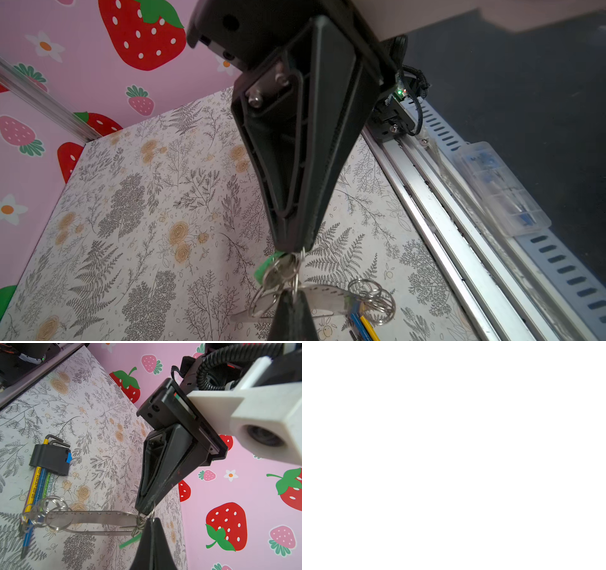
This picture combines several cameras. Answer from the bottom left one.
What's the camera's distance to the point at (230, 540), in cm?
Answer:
Approximately 53.6 centimetres.
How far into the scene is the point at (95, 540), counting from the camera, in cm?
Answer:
27.5 centimetres from the camera.
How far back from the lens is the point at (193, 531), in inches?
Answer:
Looks like 24.9 inches.
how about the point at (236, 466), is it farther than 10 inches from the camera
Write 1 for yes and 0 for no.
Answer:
1
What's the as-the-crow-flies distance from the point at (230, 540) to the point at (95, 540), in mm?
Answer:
Roughly 549 millimetres in a straight line.
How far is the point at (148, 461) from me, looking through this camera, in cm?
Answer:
It's 14.6 centimetres away.
